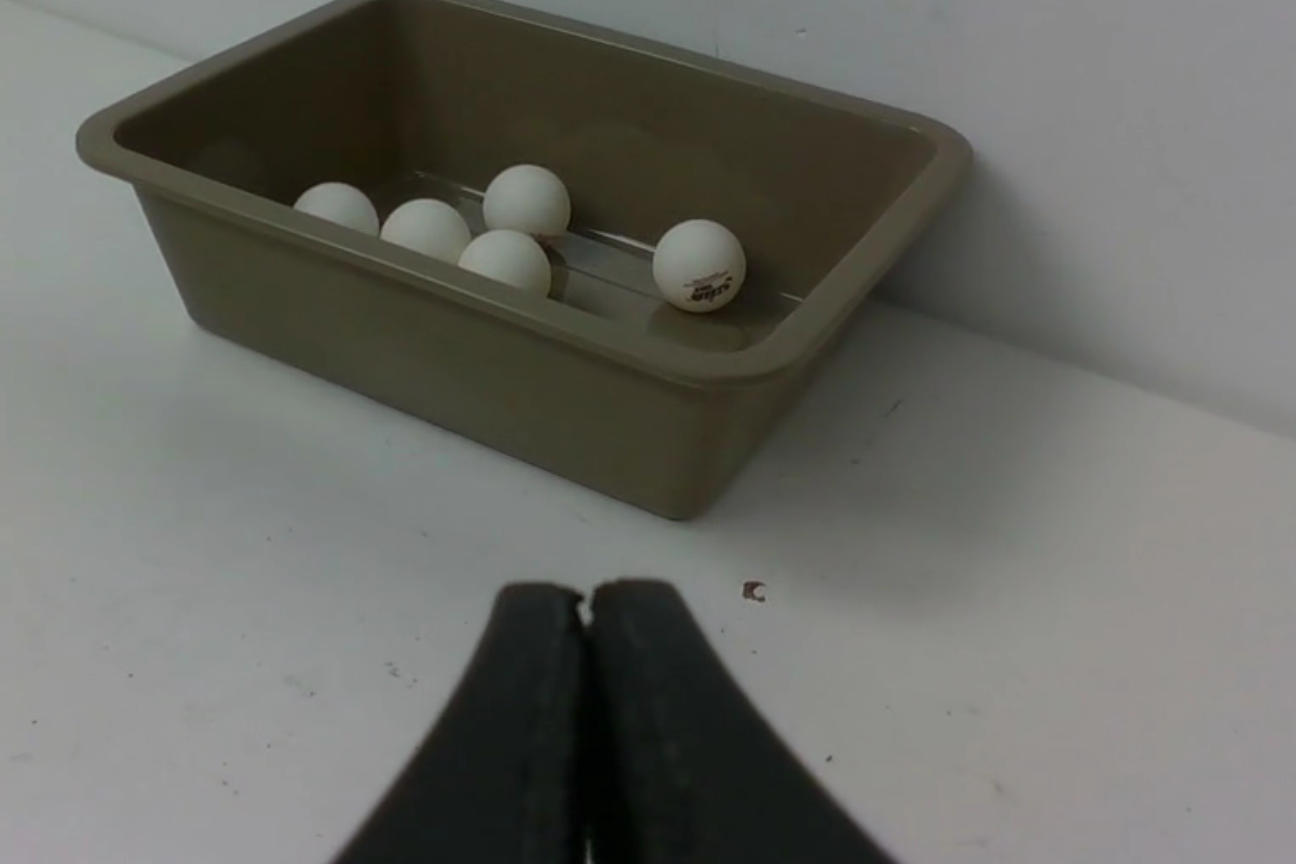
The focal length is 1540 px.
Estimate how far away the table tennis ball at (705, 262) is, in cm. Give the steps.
True span: about 4.0 cm
Endpoints: (658, 286), (740, 245)
Span in the image = sqrt((740 - 658)^2 + (286 - 245)^2) = 92 px
Depth = focal length * true span / span in the image = 1540 * 4.0 / 92 = 67.0 cm
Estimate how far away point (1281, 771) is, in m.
0.48
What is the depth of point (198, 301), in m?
0.65
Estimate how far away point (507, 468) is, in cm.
58.8
